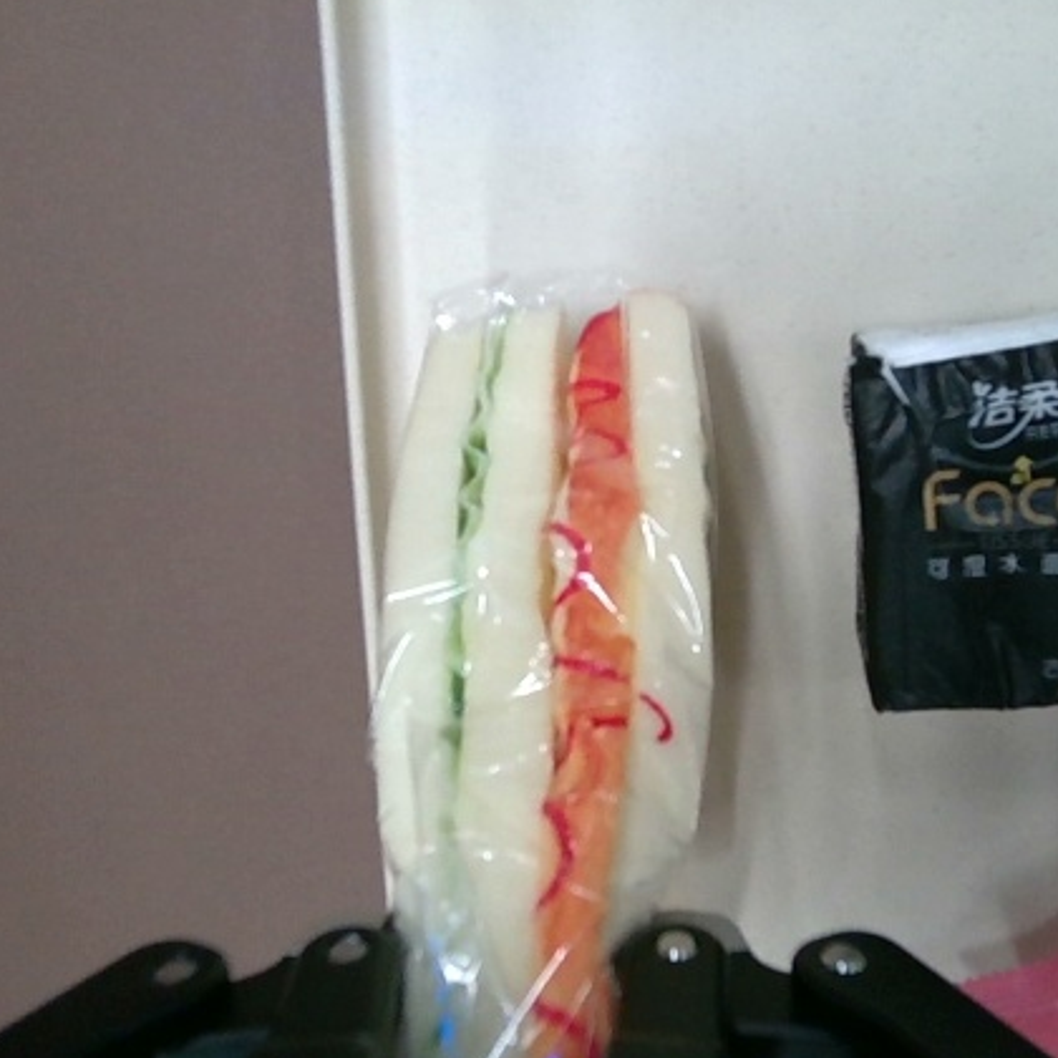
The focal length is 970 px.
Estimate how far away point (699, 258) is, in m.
0.201
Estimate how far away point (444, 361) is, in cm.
17.0
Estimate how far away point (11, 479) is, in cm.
24.5
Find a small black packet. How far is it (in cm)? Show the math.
Location: (1001, 434)
Endpoints: (1003, 323), (1024, 705)
Apparent span = sqrt((1024 - 1003)^2 + (705 - 323)^2) = 383 px
Actual span: about 7.0 cm
Depth = focal length * actual span / apparent span = 970 * 7.0 / 383 = 17.7 cm
